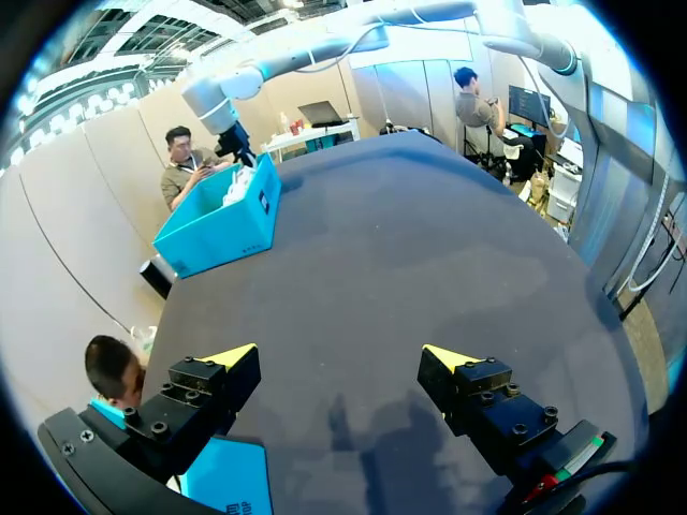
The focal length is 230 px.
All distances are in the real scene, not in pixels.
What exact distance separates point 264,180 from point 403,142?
2.008 ft

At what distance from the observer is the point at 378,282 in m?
0.372

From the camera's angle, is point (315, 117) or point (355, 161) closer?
point (355, 161)

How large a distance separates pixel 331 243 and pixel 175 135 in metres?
1.598

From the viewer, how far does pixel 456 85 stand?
4.418 feet

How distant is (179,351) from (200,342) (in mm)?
64

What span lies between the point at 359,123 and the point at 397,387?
7.820 feet

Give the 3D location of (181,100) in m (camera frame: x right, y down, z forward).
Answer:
(-1.713, -1.752, 1.496)

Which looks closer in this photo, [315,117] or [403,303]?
[403,303]

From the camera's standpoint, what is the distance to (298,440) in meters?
0.221

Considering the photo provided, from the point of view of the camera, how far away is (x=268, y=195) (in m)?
0.580

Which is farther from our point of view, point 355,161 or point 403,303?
point 355,161

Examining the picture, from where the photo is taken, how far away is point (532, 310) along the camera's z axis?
254 millimetres

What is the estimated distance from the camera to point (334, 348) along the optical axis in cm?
30.9

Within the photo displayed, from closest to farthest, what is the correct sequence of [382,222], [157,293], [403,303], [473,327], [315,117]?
[473,327] < [403,303] < [382,222] < [157,293] < [315,117]

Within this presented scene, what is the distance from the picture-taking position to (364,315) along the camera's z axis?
13.20 inches

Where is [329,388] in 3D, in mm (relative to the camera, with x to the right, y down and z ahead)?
(-16, 166, 267)

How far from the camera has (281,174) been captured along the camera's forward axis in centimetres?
85.9

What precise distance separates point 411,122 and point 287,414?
2403 millimetres

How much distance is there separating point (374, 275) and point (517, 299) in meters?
0.251

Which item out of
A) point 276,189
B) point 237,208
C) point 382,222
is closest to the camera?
point 237,208

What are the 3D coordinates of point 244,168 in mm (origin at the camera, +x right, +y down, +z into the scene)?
(-282, -273, 577)

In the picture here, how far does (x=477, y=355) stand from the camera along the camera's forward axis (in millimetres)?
244
